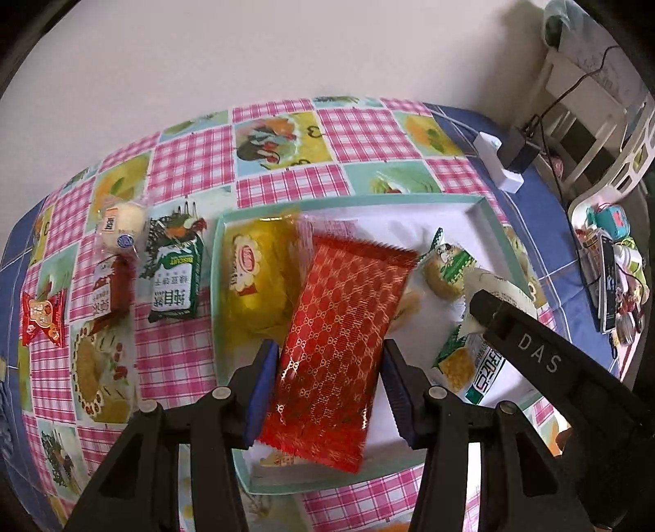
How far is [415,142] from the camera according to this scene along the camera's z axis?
31.3 centimetres

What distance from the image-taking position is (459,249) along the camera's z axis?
0.213m

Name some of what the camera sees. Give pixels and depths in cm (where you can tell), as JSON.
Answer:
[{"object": "small red sweet packet", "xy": [42, 317]}, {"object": "green biscuit packet", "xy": [173, 282], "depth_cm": 18.3}, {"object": "teal-rimmed white tray", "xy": [348, 203], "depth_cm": 22.7}, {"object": "dark red packet", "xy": [110, 290], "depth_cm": 17.4}, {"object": "red patterned snack packet", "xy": [339, 352], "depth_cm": 11.0}, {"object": "yellow packet", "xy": [258, 278], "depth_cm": 16.1}]

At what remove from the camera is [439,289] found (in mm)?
209

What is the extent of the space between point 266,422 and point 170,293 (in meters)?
0.140

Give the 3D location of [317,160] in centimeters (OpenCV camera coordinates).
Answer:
(-1.0, -14.4, 27.6)

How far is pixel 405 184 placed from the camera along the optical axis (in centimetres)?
27.4

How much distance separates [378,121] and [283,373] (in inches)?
14.41

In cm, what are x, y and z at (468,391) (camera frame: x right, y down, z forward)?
(10.8, 8.4, 15.7)

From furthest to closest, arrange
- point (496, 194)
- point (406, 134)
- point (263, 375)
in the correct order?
point (406, 134) > point (496, 194) > point (263, 375)

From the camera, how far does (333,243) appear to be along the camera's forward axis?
0.127m

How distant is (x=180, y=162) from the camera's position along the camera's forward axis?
0.264 meters

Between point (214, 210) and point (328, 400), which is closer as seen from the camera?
point (328, 400)

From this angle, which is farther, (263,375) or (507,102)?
(507,102)

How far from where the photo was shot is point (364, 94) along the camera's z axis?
1.128 ft

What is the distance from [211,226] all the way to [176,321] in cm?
10.1

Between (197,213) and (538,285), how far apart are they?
41.2cm

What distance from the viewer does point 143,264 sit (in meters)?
0.212
